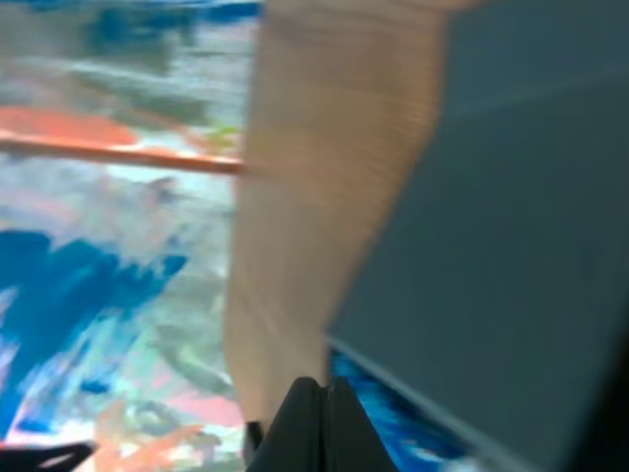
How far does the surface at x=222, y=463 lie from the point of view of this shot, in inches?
About 50.7 inches
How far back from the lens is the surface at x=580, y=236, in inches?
About 7.7 inches
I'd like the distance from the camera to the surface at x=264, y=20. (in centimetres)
About 83.9 centimetres
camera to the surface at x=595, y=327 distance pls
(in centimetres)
About 17.0 centimetres
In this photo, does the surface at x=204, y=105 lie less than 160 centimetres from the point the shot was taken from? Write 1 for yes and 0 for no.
1
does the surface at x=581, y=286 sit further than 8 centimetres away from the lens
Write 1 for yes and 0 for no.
1
